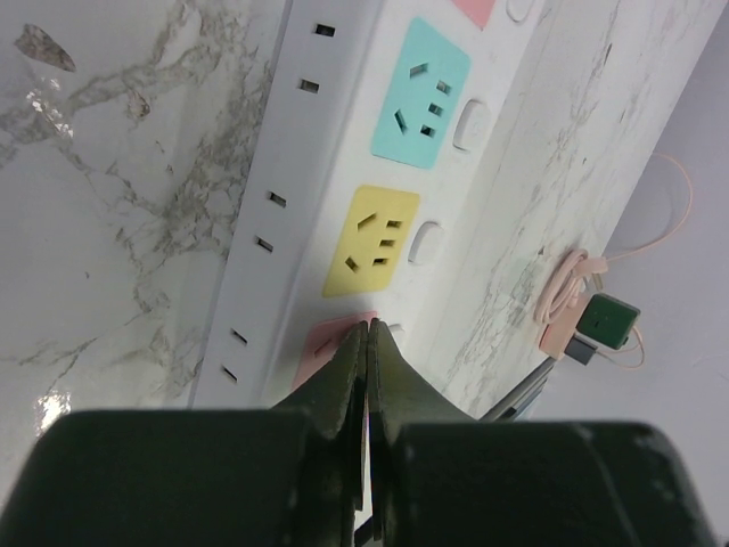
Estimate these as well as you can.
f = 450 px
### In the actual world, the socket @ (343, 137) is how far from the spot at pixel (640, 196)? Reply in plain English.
That's roughly 29.3 inches.

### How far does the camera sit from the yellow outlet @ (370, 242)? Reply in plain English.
5.2 inches or so.

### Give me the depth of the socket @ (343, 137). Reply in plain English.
Its depth is about 4.2 inches.

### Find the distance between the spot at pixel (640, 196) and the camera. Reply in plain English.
About 27.7 inches.

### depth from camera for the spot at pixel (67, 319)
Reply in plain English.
Depth: 4.1 inches.

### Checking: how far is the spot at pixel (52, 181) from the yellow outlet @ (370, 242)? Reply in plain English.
About 3.1 inches, straight-line.

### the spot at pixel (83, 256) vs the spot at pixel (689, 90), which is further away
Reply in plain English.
I'd go with the spot at pixel (689, 90).

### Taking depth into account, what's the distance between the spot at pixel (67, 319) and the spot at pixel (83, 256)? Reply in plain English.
I get 0.6 inches.

